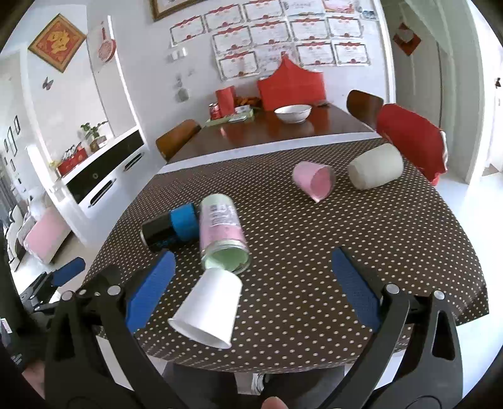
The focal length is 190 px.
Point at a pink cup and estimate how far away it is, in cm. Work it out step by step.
Location: (315, 179)
Edges: (298, 163), (331, 191)
Apparent size = sqrt((331 - 298)^2 + (191 - 163)^2) = 43 px
Actual size ≈ 8.7 cm
Distance from the camera = focal length * actual size / apparent size = 190 * 8.7 / 43 = 38.4 cm
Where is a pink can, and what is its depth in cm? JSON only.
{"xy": [222, 242], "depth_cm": 24.5}
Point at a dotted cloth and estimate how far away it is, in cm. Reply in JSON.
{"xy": [295, 321], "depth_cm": 19.3}
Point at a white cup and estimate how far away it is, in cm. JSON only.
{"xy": [205, 317], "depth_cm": 16.2}
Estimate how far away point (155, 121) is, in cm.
142.5
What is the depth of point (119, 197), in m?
1.187
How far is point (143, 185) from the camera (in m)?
1.470
